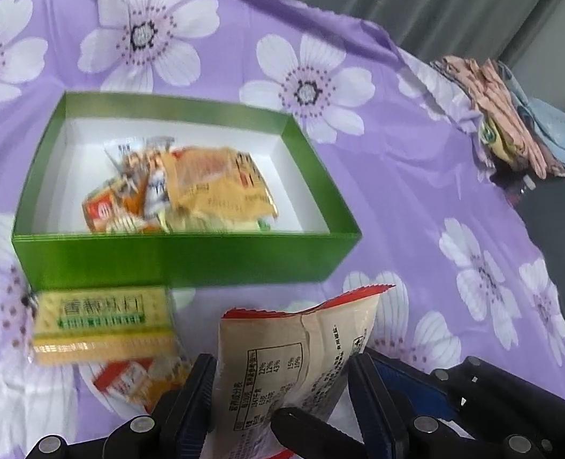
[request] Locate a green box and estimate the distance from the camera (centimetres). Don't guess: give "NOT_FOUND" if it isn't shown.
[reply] [187, 259], 22.7 cm
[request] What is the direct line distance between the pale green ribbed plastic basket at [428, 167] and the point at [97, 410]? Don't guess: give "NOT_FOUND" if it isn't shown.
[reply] NOT_FOUND
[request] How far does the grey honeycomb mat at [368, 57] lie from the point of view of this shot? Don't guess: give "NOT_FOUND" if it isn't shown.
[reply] NOT_FOUND
